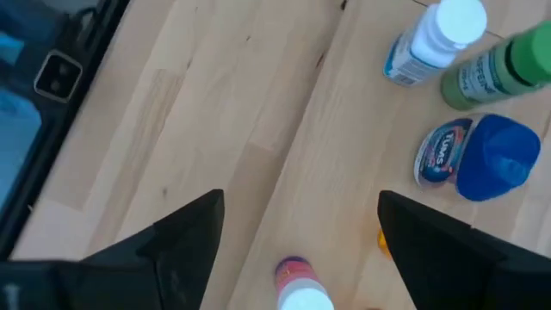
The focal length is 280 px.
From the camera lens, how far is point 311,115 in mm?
283

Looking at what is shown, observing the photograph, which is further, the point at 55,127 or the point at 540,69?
the point at 55,127

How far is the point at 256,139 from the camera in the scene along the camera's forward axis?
1.054ft

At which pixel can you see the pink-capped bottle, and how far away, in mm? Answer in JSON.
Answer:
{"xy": [297, 284], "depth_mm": 206}

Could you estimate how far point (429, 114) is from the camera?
0.29 metres

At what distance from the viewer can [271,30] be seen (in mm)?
330

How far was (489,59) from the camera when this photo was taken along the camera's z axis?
9.09 inches

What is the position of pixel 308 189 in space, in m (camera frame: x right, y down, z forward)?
(0.034, 0.034, 0.277)

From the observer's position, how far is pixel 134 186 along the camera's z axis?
1.021ft

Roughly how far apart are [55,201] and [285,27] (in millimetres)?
329

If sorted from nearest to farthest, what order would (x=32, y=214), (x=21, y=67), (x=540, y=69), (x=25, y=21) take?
(x=540, y=69) → (x=21, y=67) → (x=25, y=21) → (x=32, y=214)

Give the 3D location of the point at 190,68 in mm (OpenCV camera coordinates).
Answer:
(-97, -100, 323)

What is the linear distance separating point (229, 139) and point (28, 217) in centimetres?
23.9

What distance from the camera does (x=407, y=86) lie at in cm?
28.7

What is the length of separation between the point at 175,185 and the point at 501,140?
0.30 meters

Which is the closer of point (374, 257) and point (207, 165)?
point (374, 257)

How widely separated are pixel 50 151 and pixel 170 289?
0.34 metres

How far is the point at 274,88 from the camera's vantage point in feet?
1.07
